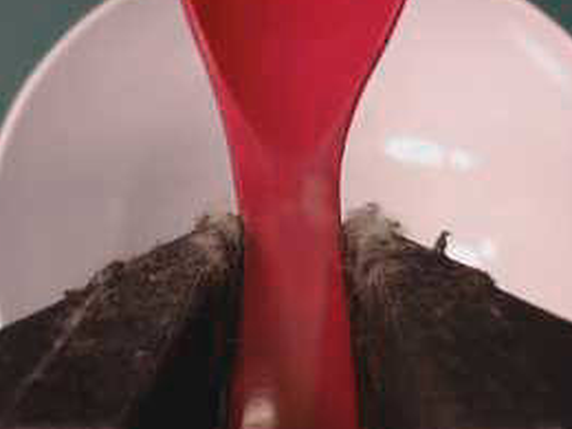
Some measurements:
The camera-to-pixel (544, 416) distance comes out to 0.089 m.
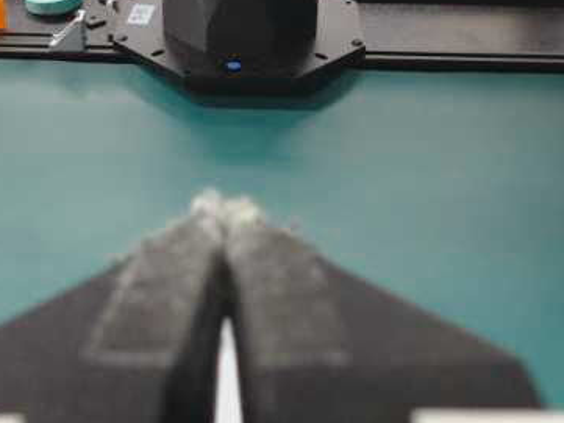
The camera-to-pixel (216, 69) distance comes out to 0.779 m.
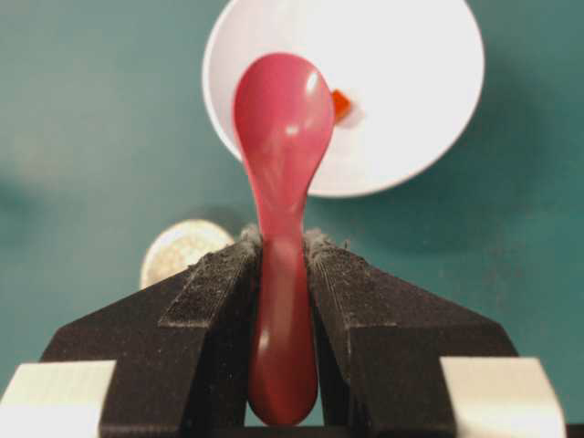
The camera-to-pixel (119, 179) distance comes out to 0.412 m.
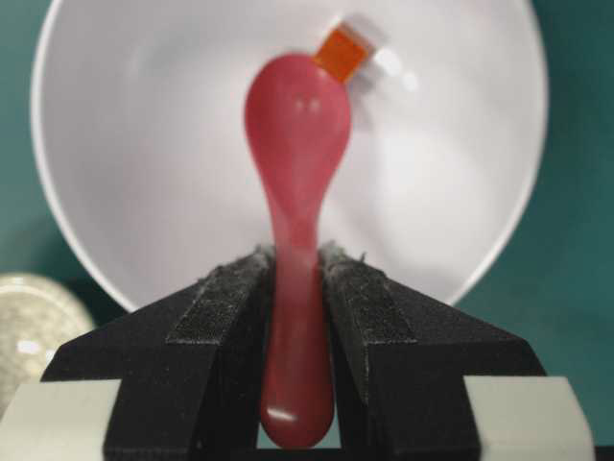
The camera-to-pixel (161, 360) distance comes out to 0.081 m.
